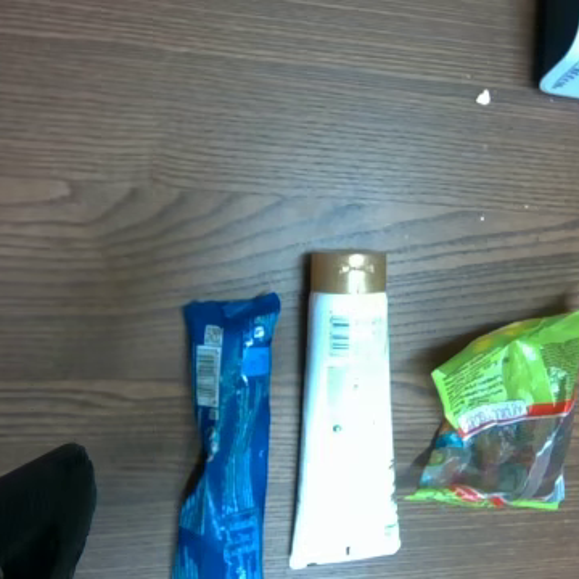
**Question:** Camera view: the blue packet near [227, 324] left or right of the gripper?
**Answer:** Easy: left.

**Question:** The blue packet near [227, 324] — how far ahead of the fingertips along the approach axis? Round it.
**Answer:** Looks like 8 inches.

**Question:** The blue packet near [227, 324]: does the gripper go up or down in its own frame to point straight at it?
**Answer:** Go down.

